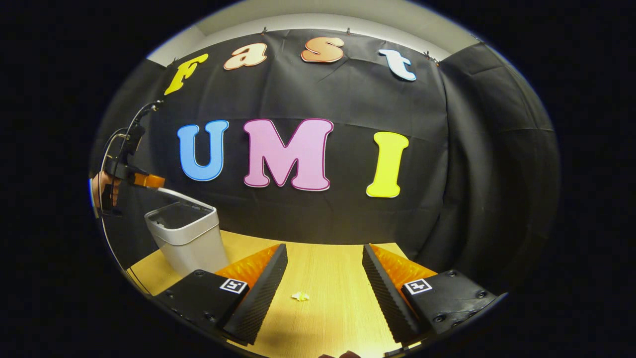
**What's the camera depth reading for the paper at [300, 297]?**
32.8 cm

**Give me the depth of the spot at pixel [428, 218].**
65.5 cm

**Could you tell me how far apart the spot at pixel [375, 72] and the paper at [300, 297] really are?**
94.7 cm

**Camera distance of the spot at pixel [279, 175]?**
60.3 cm

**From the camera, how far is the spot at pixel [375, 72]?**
49.1 cm

